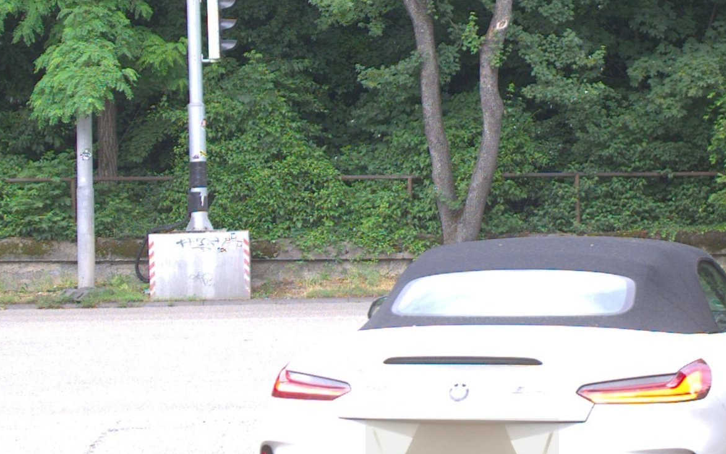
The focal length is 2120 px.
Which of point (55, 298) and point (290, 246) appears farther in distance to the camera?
point (290, 246)

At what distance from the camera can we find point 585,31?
32437mm

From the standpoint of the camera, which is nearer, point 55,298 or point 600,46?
point 55,298

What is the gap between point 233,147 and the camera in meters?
31.7

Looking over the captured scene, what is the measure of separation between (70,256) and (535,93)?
8.12m

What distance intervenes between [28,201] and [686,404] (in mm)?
25086

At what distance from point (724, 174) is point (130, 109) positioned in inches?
357

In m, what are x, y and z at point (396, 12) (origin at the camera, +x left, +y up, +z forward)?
(-0.49, 3.16, 31.48)

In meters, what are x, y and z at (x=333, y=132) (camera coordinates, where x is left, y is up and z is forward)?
(0.47, 1.47, 33.32)

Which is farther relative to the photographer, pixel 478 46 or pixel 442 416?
pixel 478 46

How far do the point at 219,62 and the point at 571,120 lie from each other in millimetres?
5867

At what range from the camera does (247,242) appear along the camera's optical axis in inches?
1171

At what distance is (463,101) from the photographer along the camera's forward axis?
33.4 metres

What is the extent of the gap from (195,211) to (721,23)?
30.0 feet

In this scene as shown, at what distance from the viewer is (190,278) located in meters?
29.7

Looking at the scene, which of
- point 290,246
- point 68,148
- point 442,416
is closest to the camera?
point 442,416

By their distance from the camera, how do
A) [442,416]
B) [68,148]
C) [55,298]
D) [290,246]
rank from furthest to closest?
[68,148], [290,246], [55,298], [442,416]

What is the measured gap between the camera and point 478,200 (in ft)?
102

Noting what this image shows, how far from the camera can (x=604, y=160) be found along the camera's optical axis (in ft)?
107

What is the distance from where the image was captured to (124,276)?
102 feet

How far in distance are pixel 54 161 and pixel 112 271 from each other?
7.73 feet

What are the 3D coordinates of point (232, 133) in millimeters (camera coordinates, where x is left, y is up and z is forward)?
(1951, 1378, 31622)

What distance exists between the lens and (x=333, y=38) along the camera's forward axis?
3416 centimetres
